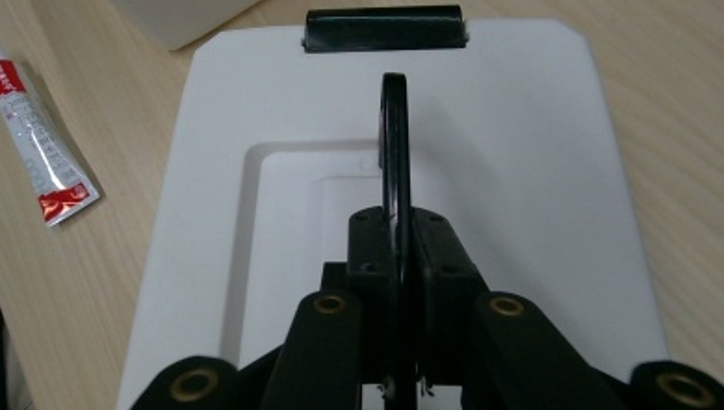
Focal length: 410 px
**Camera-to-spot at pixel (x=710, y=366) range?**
Around 18.5 cm

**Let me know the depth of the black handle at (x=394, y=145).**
Around 10.2 cm

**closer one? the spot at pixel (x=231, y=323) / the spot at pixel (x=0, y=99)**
The spot at pixel (x=231, y=323)

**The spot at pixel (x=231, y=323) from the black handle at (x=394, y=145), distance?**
Around 9.0 cm

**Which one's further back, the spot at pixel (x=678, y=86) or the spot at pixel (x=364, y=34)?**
The spot at pixel (x=678, y=86)

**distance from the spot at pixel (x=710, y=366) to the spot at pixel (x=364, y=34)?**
Around 21.5 cm

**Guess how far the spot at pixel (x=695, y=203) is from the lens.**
Around 20.4 cm

